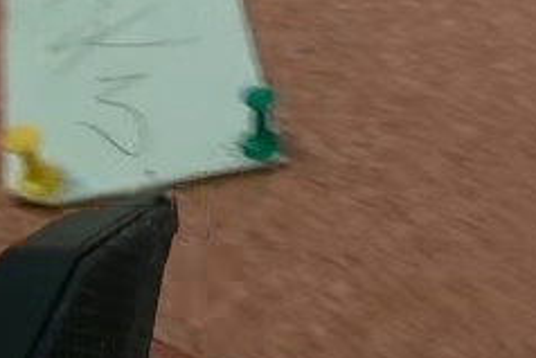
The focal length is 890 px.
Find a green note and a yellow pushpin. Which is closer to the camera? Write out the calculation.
Green note: at (129, 57), depth ~ 18.6 cm
Yellow pushpin: at (39, 181), depth ~ 15.9 cm
Depths: 15.9 < 18.6
Closer to the camera: yellow pushpin
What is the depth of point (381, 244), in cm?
15.9
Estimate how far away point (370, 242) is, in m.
0.159
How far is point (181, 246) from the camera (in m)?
0.156
